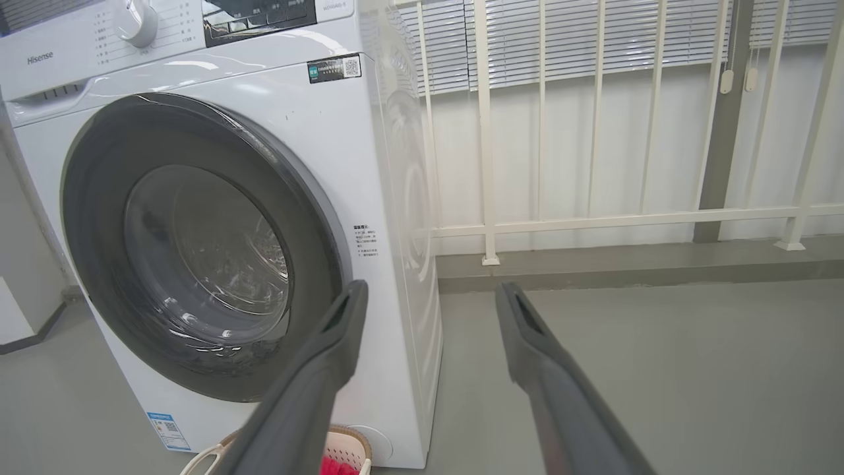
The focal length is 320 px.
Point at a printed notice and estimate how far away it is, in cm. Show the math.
Pixel: (364, 235)
Edge pixels: (364, 224), (367, 257)
Span in the image = sqrt((367 - 364)**2 + (257 - 224)**2) = 33 px
Real span ~ 4.7 cm
Depth = focal length * real span / span in the image = 320 * 4.7 / 33 = 45.6 cm
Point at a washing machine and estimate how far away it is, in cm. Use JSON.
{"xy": [215, 114], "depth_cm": 36.2}
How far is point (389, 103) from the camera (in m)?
0.449
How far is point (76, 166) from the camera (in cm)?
40.4
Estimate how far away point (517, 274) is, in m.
1.185
